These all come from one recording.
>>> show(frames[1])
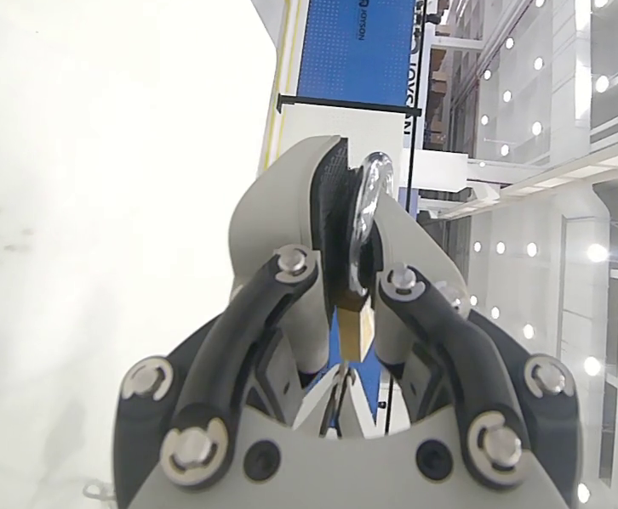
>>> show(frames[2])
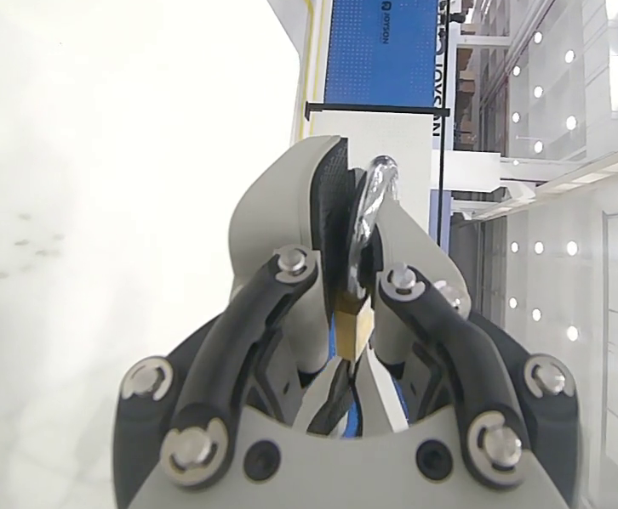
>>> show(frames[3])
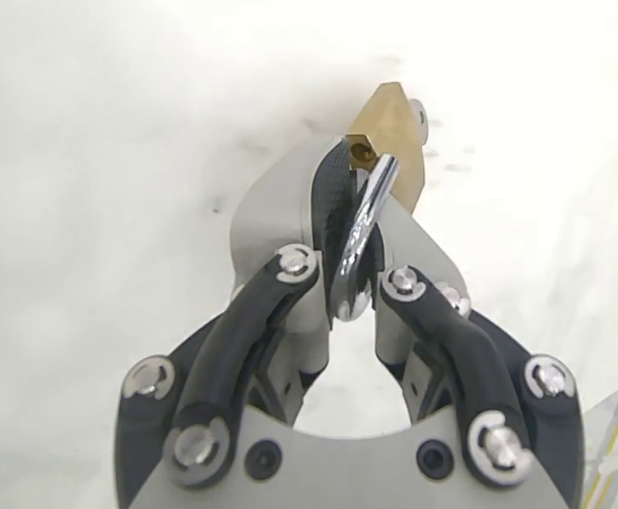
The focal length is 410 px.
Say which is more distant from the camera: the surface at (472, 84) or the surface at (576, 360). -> surface at (576, 360)
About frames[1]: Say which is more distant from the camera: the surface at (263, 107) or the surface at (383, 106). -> surface at (383, 106)
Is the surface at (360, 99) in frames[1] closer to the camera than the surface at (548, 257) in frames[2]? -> Yes.
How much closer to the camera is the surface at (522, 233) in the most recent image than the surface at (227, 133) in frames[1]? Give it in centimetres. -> 28
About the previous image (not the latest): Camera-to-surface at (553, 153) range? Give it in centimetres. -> 590
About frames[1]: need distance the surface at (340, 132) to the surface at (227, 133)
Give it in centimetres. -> 286
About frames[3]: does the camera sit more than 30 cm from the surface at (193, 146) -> No.
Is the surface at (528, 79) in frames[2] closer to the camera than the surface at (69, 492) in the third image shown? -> No.
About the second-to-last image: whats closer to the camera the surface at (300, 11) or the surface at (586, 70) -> surface at (300, 11)
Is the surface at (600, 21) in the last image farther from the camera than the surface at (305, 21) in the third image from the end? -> No.
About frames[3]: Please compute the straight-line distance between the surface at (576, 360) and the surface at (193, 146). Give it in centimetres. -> 40
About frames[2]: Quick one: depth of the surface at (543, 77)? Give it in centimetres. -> 574
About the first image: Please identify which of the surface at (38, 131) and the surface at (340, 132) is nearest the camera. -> surface at (38, 131)
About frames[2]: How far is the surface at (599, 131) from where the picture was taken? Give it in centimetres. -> 493
